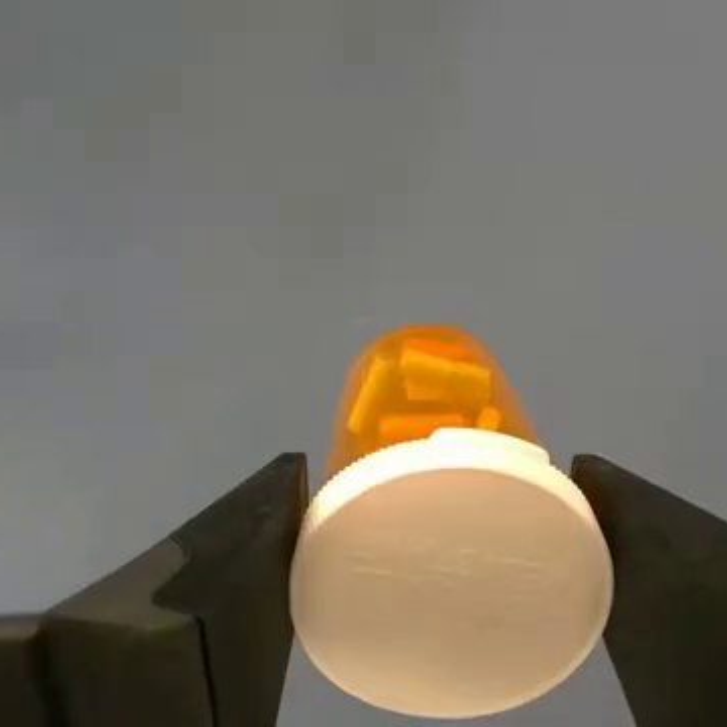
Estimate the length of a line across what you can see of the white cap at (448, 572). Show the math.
Actual span ≈ 4.2 cm
Endpoints: (291, 572), (610, 572)
Apparent span = 610 - 291 = 319 px
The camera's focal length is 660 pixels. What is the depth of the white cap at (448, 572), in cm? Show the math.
Distance from the camera = focal length · actual span / apparent span = 660 · 4.2 / 319 = 8.7 cm
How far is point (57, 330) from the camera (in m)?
0.26
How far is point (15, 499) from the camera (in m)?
0.26
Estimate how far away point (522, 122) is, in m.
0.26
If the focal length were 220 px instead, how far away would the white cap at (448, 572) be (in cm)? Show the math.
Distance from the camera = focal length · actual span / apparent span = 220 · 4.2 / 319 = 2.9 cm
